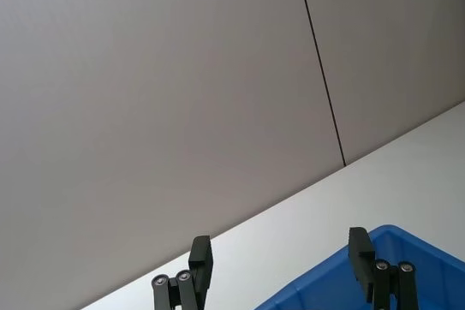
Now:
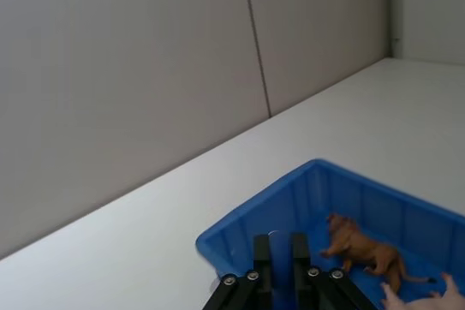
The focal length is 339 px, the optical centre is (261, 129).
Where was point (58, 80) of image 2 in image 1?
[138, 140]
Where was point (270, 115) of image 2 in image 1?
[344, 163]
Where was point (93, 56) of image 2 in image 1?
[168, 116]
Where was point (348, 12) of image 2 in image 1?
[429, 48]
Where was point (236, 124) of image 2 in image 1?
[308, 174]
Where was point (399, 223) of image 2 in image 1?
out of view
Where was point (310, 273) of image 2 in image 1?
on the gripper
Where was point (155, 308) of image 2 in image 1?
out of view
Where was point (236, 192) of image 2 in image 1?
[304, 252]
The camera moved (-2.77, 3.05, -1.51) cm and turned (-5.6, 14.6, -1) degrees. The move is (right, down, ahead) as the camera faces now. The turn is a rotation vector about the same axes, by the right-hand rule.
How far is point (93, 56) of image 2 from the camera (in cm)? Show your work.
In image 1: (168, 116)
Lens distortion: small
Without the rotation = (168, 116) rotated by (5.6, -14.6, 1) degrees = (65, 76)
Disparity in x = 65 - 93 = -28 px
Pixels from centre = 65 - 261 = -196 px
Depth = (focal length × move right - pixels from centre × move ahead) / disparity = (339 × (-2.77) - (-196) × (-1.51)) / (-28) = (-939.03 - 295.96) / (-28) = -1234.99 / (-28) = 44.1 cm
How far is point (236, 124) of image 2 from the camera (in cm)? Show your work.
In image 1: (308, 174)
Lens distortion: small
Without the rotation = (308, 174) rotated by (5.6, -14.6, 1) degrees = (221, 140)
Disparity in y = 140 - 124 = 16 px
Pixels from centre = 140 - 129 = 11 px
Depth = (focal length × move down - pixels from centre × move ahead) / disparity = (339 × 3.05 - 11 × (-1.51)) / 16 = (1033.95 - (-16.61)) / 16 = 1050.56 / 16 = 65.7 cm
